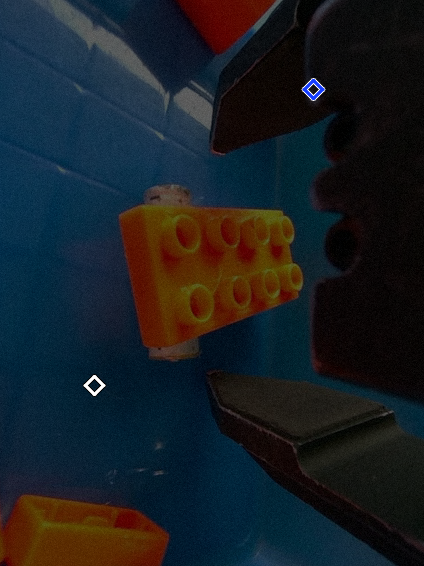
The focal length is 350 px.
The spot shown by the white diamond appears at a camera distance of 9.2 centimeters.
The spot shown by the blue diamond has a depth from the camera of 6.2 centimeters.
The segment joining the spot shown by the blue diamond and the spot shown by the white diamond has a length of 8.4 centimeters.
